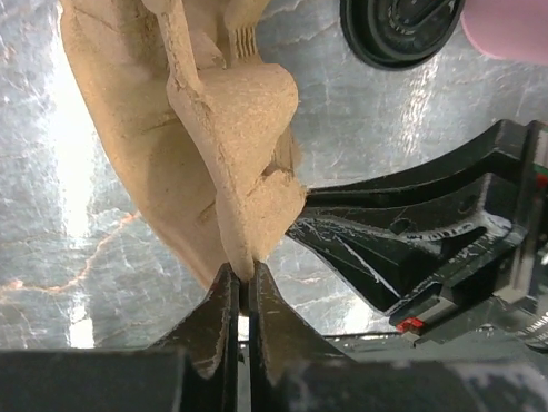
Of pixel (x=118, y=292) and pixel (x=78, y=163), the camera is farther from pixel (x=118, y=292).
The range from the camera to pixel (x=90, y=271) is 322mm.
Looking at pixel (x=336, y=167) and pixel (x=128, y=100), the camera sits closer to pixel (x=128, y=100).
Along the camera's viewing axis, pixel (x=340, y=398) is 32mm out.
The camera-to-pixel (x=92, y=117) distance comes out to 169mm.
